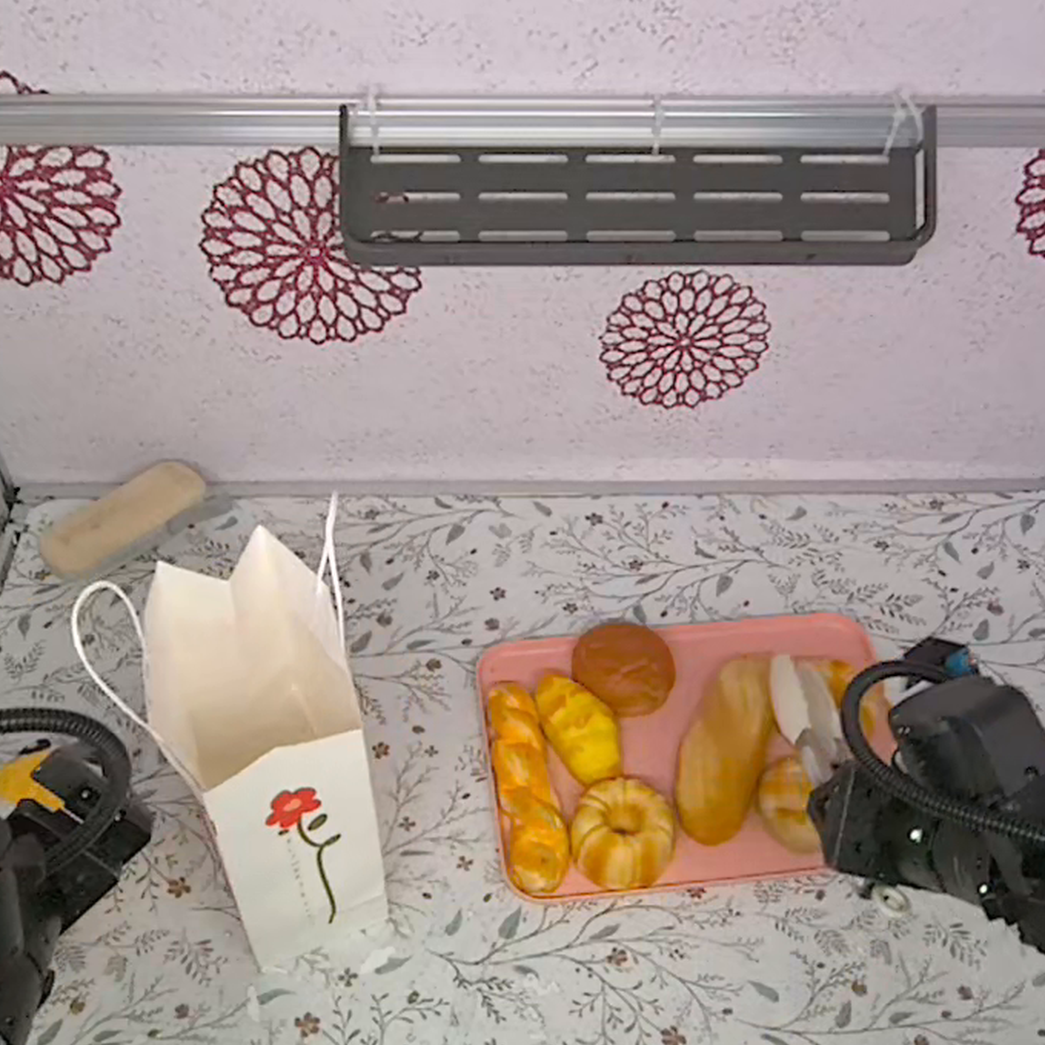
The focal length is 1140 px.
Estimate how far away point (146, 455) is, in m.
1.24
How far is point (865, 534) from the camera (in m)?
1.21
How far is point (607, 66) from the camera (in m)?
0.93
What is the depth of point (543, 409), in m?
1.22
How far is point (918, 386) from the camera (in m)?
1.19
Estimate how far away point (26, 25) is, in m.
0.90
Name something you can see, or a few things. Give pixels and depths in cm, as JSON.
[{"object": "short twisted fake bread", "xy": [583, 727], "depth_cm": 100.6}]
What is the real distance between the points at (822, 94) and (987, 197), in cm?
19.5
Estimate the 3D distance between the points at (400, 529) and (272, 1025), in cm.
52.6
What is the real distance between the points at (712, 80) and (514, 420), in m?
0.40
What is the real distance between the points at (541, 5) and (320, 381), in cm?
43.3
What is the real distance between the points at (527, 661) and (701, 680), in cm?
16.3
